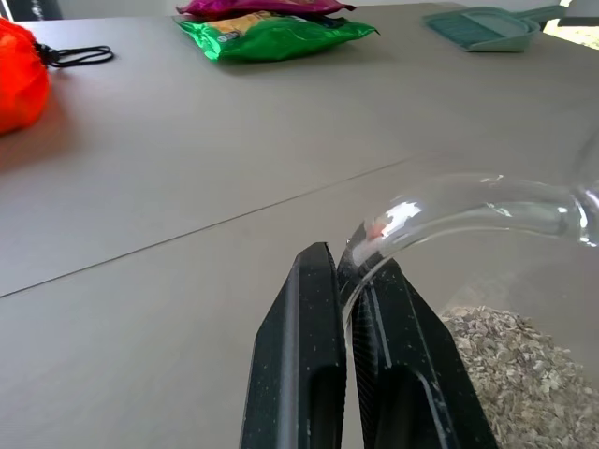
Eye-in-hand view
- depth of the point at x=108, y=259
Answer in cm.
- It's roughly 18.0 centimeters from the lens.
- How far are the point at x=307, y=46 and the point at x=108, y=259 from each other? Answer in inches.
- They're about 13.3 inches apart.
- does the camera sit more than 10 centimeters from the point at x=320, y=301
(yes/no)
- No
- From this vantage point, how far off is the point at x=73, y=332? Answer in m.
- Looks like 0.151 meters.
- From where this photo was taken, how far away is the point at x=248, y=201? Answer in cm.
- It's 22.3 centimeters away.
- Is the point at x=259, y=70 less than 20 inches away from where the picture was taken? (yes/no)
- Yes
